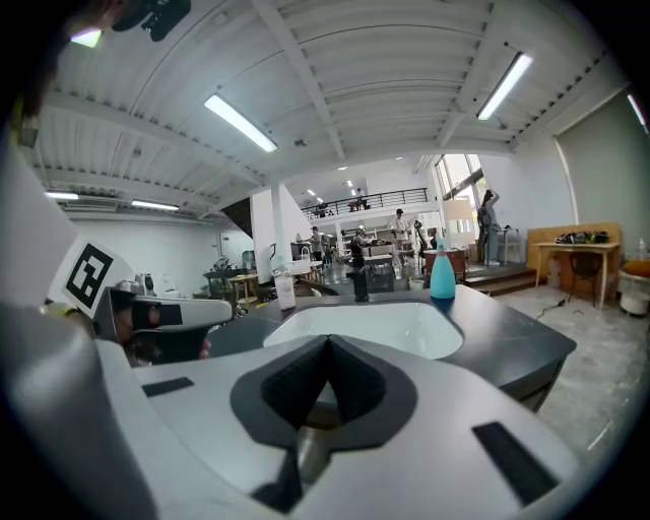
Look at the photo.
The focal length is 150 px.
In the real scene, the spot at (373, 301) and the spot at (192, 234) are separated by 586.3 centimeters, point to point.
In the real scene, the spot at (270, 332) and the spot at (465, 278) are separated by 307.6 centimeters, point to point.
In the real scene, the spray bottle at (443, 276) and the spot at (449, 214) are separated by 517.4 centimeters, point to point.
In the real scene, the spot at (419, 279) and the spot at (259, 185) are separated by 400.3 centimeters, point to point.
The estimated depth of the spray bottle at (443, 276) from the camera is 42.0 centimeters.
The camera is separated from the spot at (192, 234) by 403.8 centimeters.
